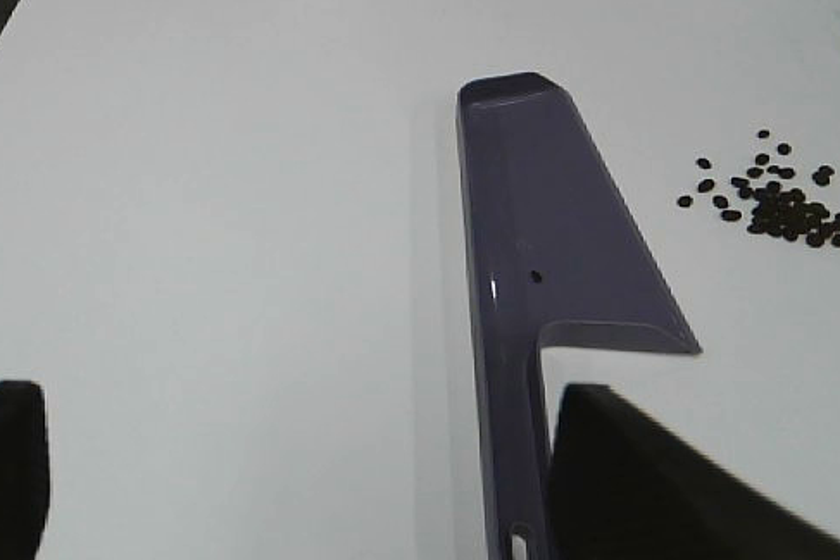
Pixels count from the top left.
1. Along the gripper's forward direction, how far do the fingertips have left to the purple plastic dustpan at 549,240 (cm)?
Close to 34.5 centimeters.
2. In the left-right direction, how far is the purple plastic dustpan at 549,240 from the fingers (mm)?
Best guess: 144 millimeters right.
